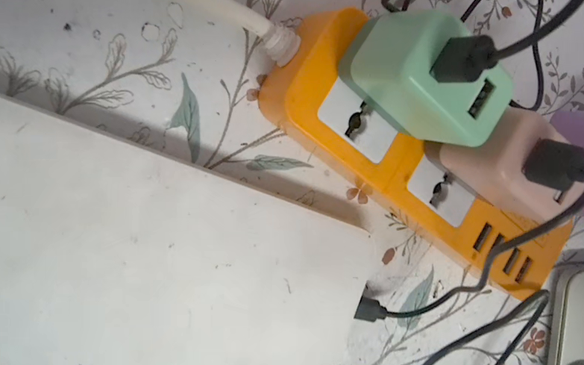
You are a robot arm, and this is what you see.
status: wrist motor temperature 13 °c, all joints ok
(1) I want the one farther from the camera, the pink charger at [496, 166] or the orange power strip at [473, 236].
Solution: The orange power strip
(2) Has the spot at [432, 319] got more than 490 millimeters of space between it and the camera? True or false?
Solution: False
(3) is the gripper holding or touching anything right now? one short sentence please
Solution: i can't see the gripper holding or touching anything in this view.
(4) Check whether the distance from the camera to the green charger at [419, 80] is below 240 millimeters. True or false?
Solution: True
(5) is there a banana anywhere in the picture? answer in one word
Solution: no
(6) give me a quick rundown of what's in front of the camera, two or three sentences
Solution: an orange power strip with a green charger and a pink charger plugged in sits on a surface with a leaf and flower pattern. several black cables run around it, and a white cord comes out of one end of the strip. a large plain white object fills the lower left.
(7) I need the actual distance from the spot at [92, 178] to the green charger at [419, 80], not the on-screen one.
Solution: ~112 millimeters
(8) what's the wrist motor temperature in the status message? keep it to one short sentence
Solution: the wrist motor temperature is 13 °c.
